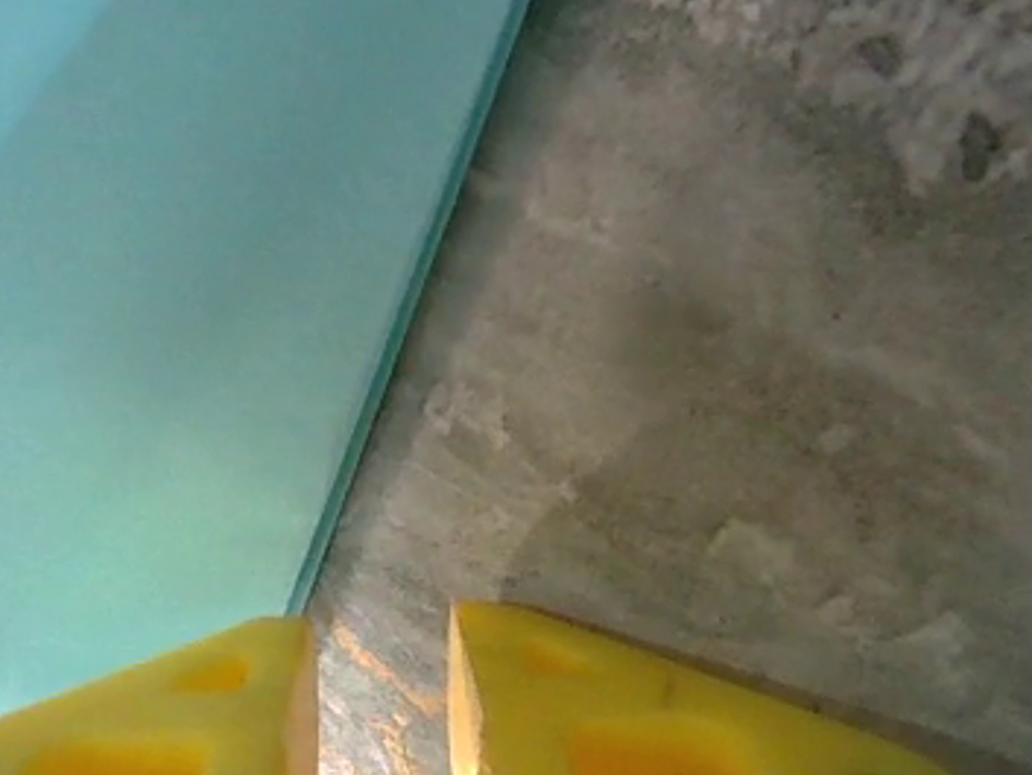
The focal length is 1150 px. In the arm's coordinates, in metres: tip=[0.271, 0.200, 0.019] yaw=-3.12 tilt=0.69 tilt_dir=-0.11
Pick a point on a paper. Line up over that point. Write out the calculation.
Paper: at (194, 115)
Going straight down, the gripper lands at: (426, 627)
Error right in the image ~ -0.016 m
Error up in the image ~ 0.043 m
Image right, in the arm's axes = (cos(yaw), sin(yaw)) = (cos(-3.12), sin(-3.12)) = (-1.000, -0.022)
Image up, in the arm's axes = (-sin(yaw), cos(yaw)) = (0.022, -1.000)
Move = error right * image right + error up * image up = -0.016 * (-1.000, -0.022) + 0.043 * (0.022, -1.000) = (0.017, -0.043) m
New position = tip + move = (0.271, 0.200) + (0.017, -0.043) = (0.288, 0.157) m
Distance to move = sqrt(0.017**2 + (-0.043)**2) = 0.046 m
Already lined up (within 0.02 m)? 0.046 >= 0.02, so no
